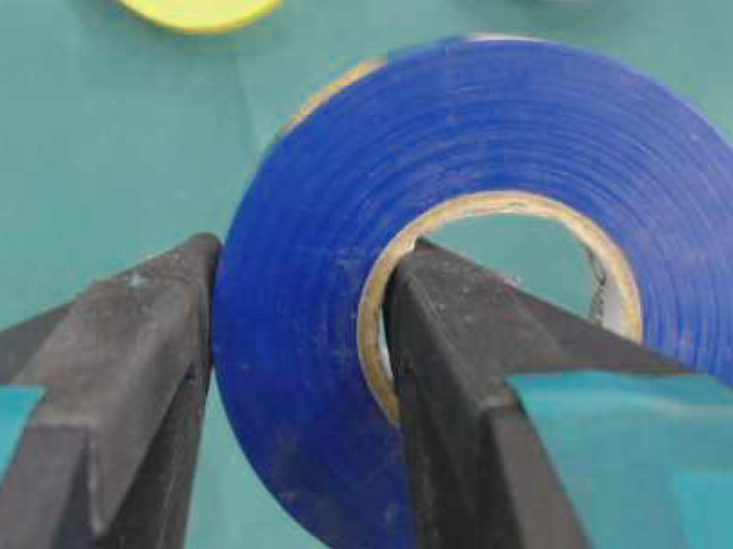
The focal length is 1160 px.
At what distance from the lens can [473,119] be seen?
5.66 inches

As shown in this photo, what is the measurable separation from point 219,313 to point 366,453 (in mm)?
27

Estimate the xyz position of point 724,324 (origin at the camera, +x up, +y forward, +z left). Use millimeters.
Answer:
(-6, 148, -45)

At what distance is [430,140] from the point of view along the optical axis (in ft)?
0.474

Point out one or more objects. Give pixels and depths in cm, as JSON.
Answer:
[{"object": "blue tape", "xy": [519, 175], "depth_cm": 14.5}]

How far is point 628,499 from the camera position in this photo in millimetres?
86

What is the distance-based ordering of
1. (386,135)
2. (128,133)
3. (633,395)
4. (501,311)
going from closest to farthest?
(633,395), (501,311), (386,135), (128,133)

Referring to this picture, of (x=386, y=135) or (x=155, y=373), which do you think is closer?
(x=155, y=373)

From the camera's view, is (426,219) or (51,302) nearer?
(426,219)

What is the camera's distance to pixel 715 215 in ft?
0.478

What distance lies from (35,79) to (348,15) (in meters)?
0.106

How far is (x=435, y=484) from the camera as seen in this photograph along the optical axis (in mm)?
125

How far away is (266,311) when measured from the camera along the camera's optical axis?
0.149 metres

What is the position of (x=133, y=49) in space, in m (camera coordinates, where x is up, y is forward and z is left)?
(0.075, 0.378, 0.077)

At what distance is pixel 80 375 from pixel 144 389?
0.010 meters

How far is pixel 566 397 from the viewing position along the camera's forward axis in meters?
0.101

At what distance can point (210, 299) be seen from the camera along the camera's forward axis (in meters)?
0.154

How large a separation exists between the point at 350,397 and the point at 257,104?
24.4 cm
